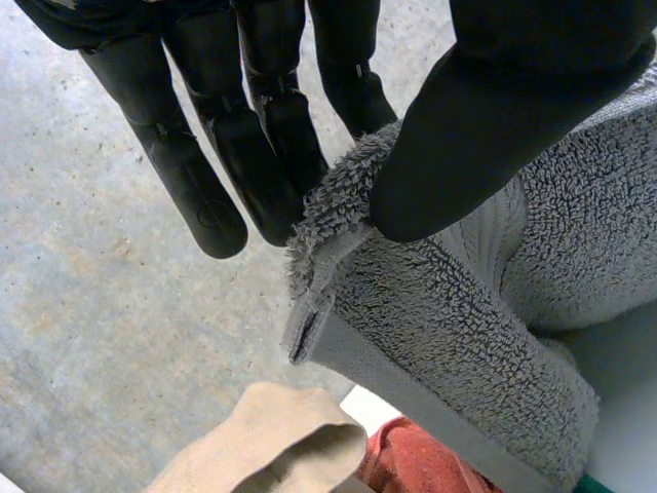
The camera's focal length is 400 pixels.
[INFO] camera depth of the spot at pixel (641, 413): 25 centimeters
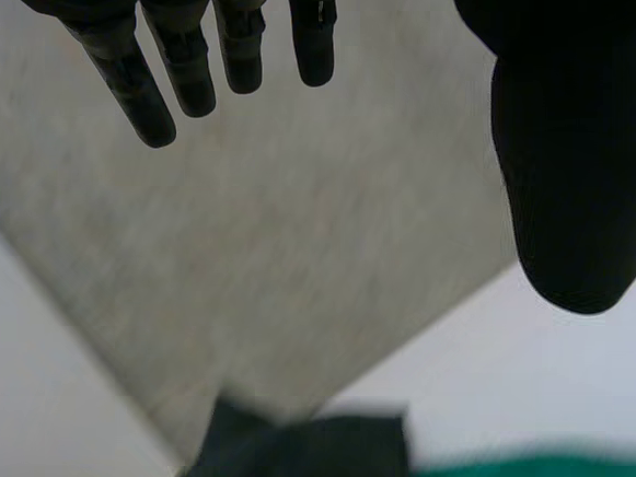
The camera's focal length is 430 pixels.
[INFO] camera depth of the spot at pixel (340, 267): 60 centimeters
